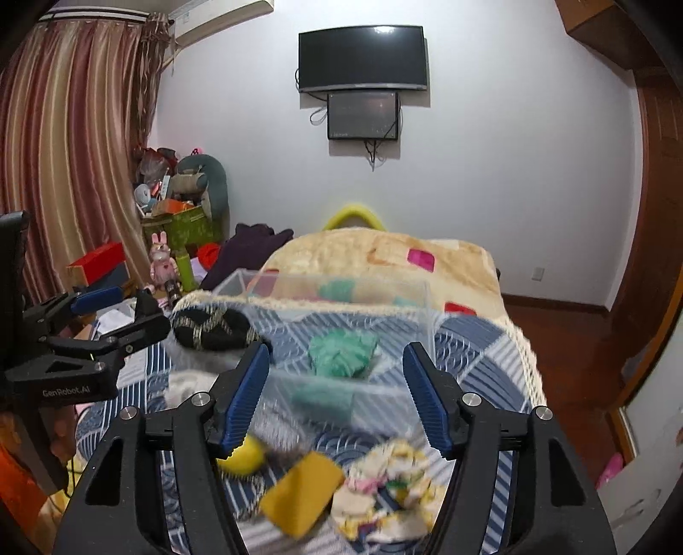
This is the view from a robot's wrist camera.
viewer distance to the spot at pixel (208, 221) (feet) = 5.3
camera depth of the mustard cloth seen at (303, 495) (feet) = 0.4
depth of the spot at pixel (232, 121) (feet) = 4.7
